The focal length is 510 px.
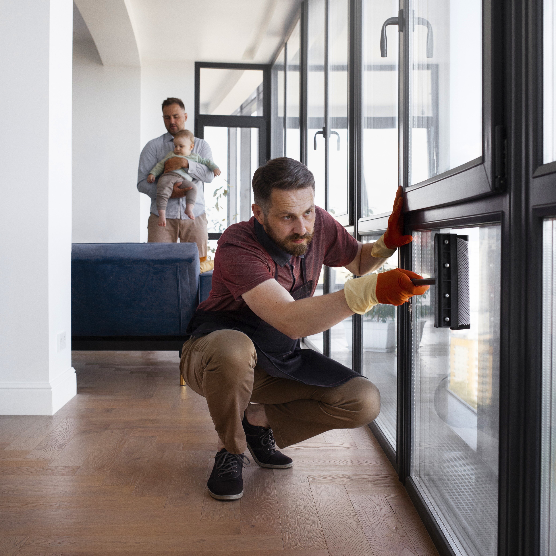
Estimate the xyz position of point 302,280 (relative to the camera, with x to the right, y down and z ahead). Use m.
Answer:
(0.08, 0.01, 1.70)

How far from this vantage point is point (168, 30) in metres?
5.08

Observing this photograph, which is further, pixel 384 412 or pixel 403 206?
pixel 384 412

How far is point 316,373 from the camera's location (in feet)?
5.41

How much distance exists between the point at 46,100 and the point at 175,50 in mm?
3762

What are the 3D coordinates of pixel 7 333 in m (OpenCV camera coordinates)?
(-1.23, 0.25, 2.31)

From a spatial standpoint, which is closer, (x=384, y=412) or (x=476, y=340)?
(x=476, y=340)

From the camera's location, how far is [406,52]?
1536 mm

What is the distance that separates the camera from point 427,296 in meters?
1.42

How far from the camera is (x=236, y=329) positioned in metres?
1.62

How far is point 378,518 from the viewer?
1.41 m

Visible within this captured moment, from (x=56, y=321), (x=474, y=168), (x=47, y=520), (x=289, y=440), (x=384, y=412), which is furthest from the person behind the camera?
(x=56, y=321)

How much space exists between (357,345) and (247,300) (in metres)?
0.93

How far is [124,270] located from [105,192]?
3538 mm

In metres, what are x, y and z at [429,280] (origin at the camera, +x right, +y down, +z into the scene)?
(0.35, 0.00, 1.16)

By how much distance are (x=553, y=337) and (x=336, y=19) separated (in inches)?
102

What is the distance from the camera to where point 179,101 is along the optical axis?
402 cm

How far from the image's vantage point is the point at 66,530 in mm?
1328

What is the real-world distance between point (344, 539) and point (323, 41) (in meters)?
2.92

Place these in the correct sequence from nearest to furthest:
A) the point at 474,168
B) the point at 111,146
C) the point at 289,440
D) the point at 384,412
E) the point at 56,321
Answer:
the point at 474,168
the point at 289,440
the point at 384,412
the point at 56,321
the point at 111,146

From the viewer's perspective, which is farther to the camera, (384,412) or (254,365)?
(384,412)

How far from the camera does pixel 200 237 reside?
4215 mm

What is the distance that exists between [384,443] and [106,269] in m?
1.67
